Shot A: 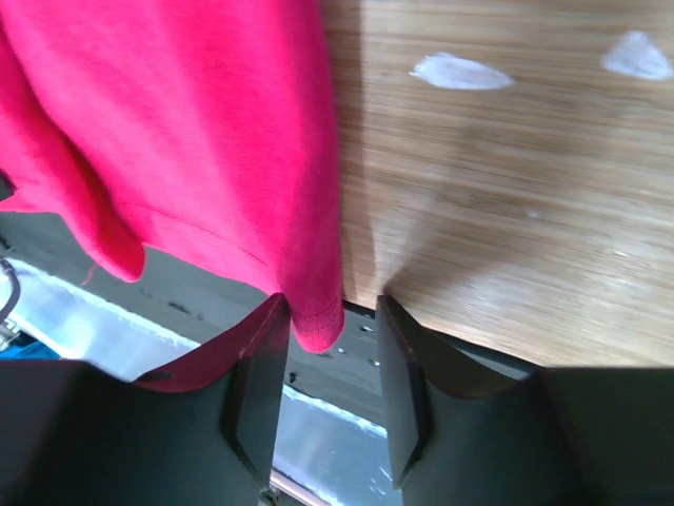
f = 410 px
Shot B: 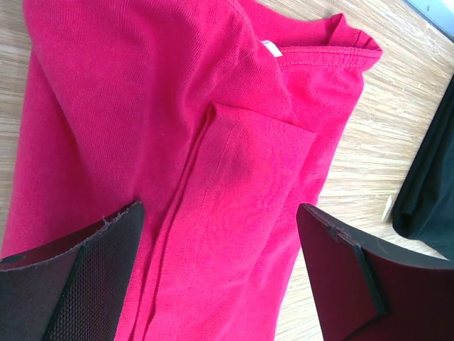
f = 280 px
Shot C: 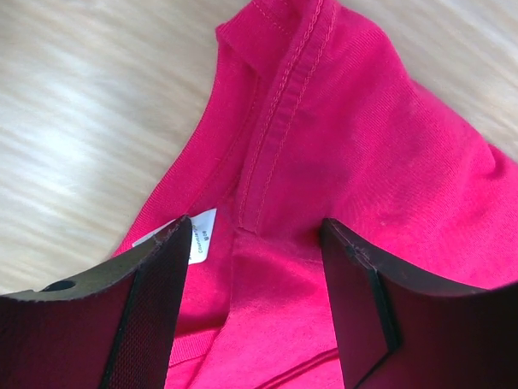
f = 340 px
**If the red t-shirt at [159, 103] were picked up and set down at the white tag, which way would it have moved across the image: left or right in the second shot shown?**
right

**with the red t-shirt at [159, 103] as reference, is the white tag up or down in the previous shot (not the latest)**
up

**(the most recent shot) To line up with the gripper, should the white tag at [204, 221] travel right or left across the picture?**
right

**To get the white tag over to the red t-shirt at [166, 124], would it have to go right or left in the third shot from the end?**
left

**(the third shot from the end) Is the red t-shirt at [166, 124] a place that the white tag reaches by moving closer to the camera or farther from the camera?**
farther

